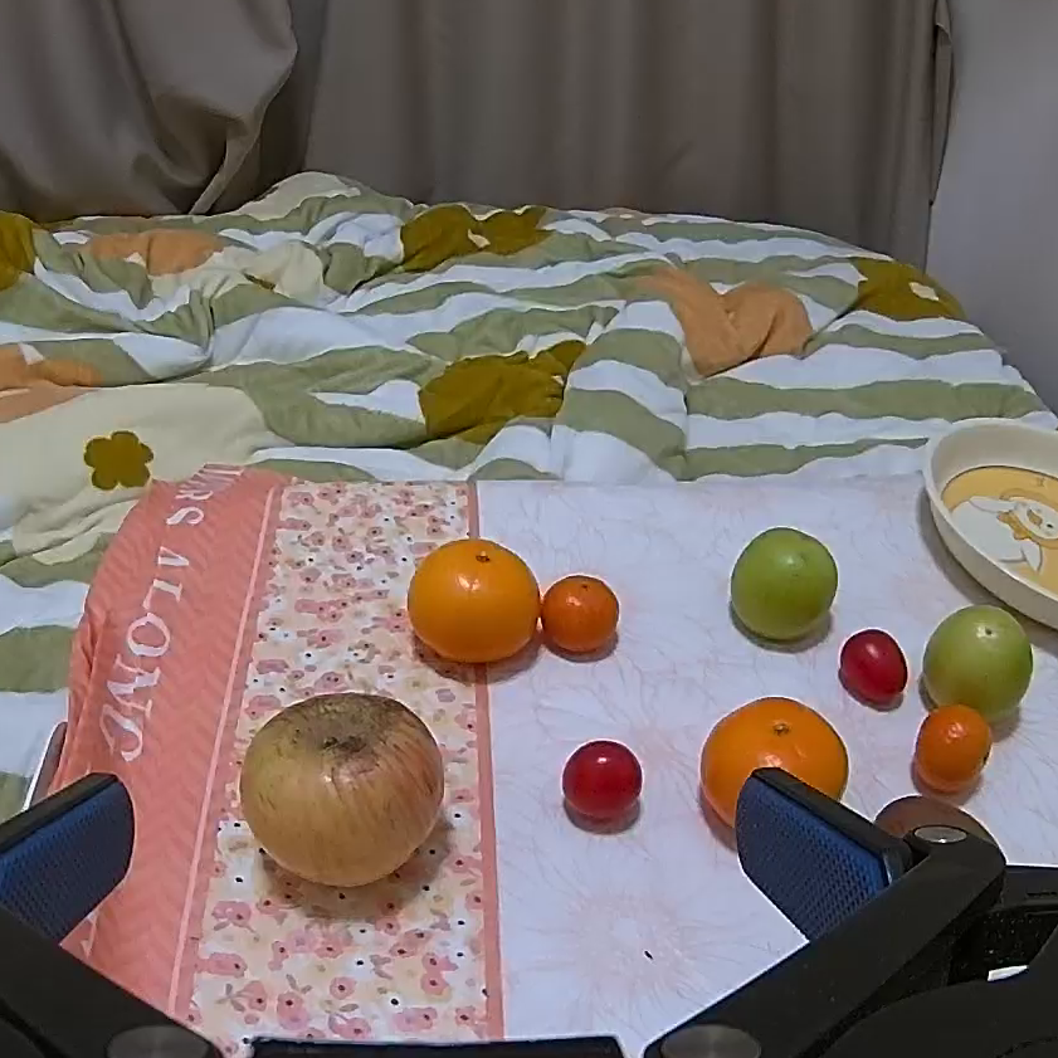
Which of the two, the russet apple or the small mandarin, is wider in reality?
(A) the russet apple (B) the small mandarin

A

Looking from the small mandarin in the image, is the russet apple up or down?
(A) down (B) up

A

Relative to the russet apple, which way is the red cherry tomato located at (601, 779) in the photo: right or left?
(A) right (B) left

A

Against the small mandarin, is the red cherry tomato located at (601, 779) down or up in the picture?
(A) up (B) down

B

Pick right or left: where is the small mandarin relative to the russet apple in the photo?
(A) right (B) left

A

